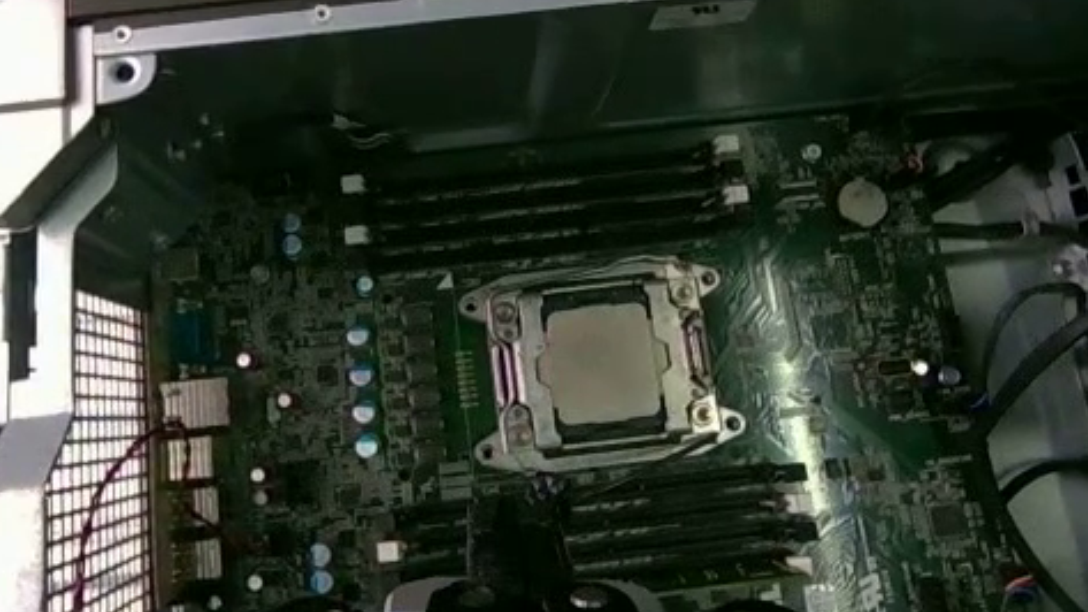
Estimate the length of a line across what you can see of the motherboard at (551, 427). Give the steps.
Actual size ~ 30.1 cm
Endpoints: (168, 451), (974, 402)
Size in the image = sqrt((974 - 168)**2 + (451 - 402)**2) = 807 px
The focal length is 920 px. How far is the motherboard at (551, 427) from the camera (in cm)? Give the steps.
Distance = focal length * actual size / size in the image = 920 * 30.1 / 807 = 34.3 cm
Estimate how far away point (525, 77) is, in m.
0.294
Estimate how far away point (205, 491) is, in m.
0.329
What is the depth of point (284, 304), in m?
0.361
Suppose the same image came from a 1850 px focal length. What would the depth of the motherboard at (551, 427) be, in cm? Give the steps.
Distance = focal length * actual size / size in the image = 1850 * 30.1 / 807 = 69.0 cm
